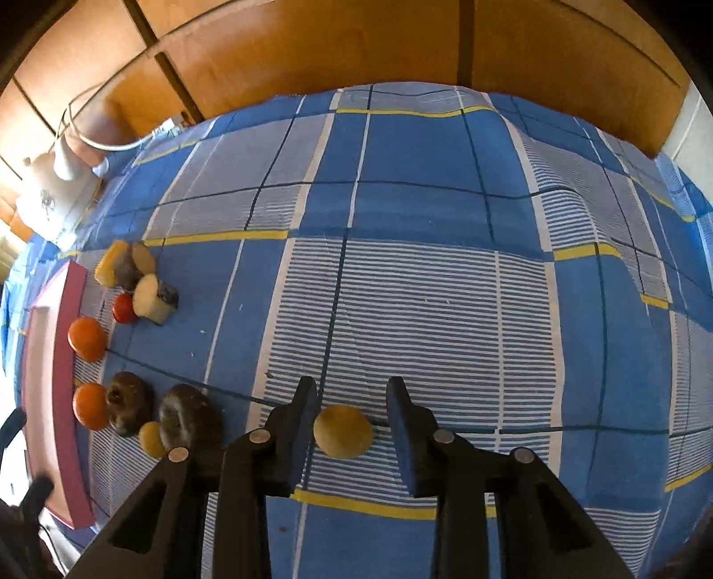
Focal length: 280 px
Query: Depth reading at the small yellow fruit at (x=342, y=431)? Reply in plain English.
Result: From where the picture was taken, the small yellow fruit at (x=342, y=431) is about 11.1 cm away.
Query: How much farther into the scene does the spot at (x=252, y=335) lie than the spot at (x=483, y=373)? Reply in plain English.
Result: Relative to the camera, the spot at (x=252, y=335) is deeper than the spot at (x=483, y=373) by 2.8 cm.
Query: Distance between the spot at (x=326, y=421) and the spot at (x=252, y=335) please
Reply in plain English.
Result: Measured in 3D, the distance from the spot at (x=326, y=421) to the spot at (x=252, y=335) is 7.4 cm.
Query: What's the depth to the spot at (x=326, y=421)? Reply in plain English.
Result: In camera coordinates, the spot at (x=326, y=421) has a depth of 11.4 cm.
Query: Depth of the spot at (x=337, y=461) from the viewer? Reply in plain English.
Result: The range from the camera to the spot at (x=337, y=461) is 12.5 cm.
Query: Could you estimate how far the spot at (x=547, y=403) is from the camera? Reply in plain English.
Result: In camera coordinates, the spot at (x=547, y=403) has a depth of 11.6 cm.
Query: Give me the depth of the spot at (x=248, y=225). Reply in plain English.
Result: The range from the camera to the spot at (x=248, y=225) is 18.8 cm.
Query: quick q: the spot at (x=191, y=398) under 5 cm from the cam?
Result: No.
